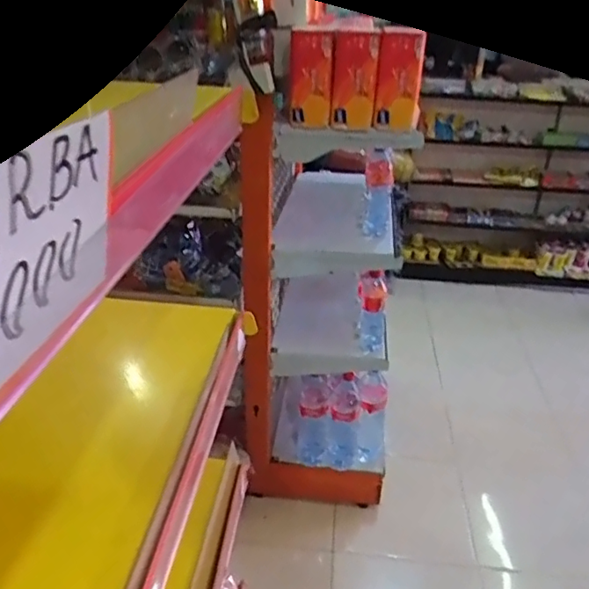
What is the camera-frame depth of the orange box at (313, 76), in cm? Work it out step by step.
Opposite edges: (312, 25), (309, 127)
Actual span parallel to the image plane ≈ 22.7 cm
Apparent span = √((312 - 309)² + (127 - 25)²) = 102 px
Focal length ≈ 570 px
Distance = focal length · actual span / apparent span = 570 · 22.7 / 102 = 126.9 cm
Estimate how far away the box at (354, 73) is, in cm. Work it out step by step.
Opposite edges: (357, 29), (352, 130)
Actual span parallel to the image plane ≈ 21.5 cm
Apparent span = √((357 - 352)² + (130 - 29)²) = 101 px
Distance = focal length · actual span / apparent span = 570 · 21.5 / 101 = 121.3 cm
